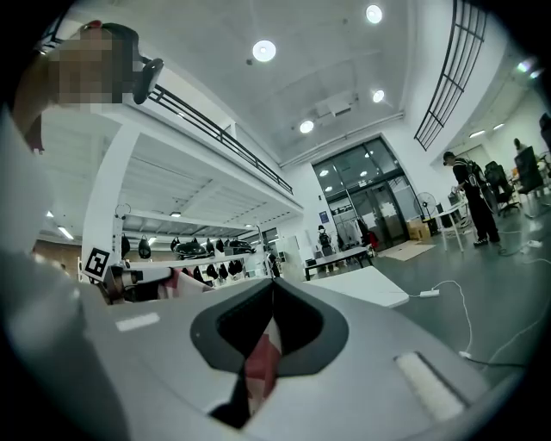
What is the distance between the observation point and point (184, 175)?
1.895m

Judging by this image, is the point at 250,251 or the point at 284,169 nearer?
the point at 250,251

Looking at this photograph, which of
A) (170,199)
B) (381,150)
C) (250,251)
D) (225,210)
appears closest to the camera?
(250,251)

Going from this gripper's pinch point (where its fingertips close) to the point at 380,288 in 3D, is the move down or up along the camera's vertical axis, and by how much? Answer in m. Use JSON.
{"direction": "down", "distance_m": 0.321}

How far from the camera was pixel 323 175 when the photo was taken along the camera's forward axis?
17.632 ft

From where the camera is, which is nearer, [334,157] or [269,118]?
[269,118]

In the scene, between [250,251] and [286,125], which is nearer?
[250,251]

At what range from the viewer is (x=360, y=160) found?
15.452ft

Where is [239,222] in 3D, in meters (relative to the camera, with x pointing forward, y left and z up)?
(4.849, 1.398, -0.312)

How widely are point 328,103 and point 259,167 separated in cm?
331.9

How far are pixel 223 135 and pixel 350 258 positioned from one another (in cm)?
518.1

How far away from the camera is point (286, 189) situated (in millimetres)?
5147

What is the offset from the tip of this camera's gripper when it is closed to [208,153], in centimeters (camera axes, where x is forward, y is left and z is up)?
(149.9, 94.1, 90.6)

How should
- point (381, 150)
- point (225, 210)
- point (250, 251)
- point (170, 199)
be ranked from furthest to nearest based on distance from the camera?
point (381, 150)
point (225, 210)
point (170, 199)
point (250, 251)

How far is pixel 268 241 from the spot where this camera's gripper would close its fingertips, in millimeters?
5999

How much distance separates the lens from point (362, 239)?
3923 mm

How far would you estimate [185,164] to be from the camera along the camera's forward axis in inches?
56.78

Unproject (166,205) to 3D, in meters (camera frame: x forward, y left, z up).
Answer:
(2.413, 2.475, 0.204)

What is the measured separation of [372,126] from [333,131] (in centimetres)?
171.0

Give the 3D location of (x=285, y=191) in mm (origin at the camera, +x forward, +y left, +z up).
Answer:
(3746, -266, 670)

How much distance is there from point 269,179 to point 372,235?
3842 mm

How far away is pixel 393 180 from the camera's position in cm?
399.0

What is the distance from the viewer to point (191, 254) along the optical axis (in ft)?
3.831

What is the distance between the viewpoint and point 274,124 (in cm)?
452.9

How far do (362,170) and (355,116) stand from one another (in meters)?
2.287

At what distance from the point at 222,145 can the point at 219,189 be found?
1.054 m

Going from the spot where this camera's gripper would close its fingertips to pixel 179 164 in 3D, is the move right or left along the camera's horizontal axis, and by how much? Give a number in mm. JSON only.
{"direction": "left", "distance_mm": 1270}
